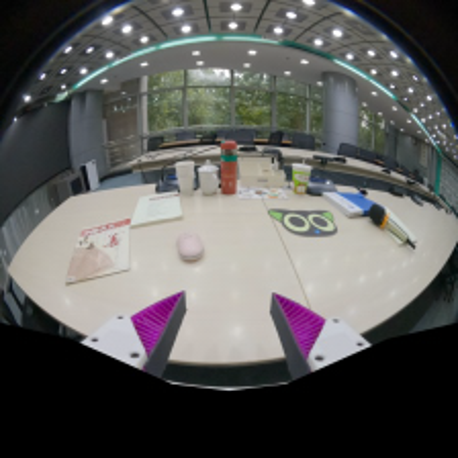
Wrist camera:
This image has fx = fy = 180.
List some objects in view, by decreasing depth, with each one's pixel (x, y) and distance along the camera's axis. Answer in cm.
- black office chair: [180, 135], 396.0 cm
- black office chair: [154, 142], 386.9 cm
- black office chair: [367, 156], 311.7 cm
- black office chair: [344, 150], 295.6 cm
- black office chair: [299, 140], 295.2 cm
- black office chair: [277, 138], 282.4 cm
- black office chair: [209, 138], 273.6 cm
- black office chair: [240, 135], 267.9 cm
- white mug: [209, 182], 70.4 cm
- green and white cup: [301, 174], 68.1 cm
- blue book: [360, 201], 66.1 cm
- red bottle: [230, 148], 64.4 cm
- white notebook: [158, 207], 62.4 cm
- magazine: [101, 250], 41.4 cm
- pink computer mouse: [191, 246], 41.0 cm

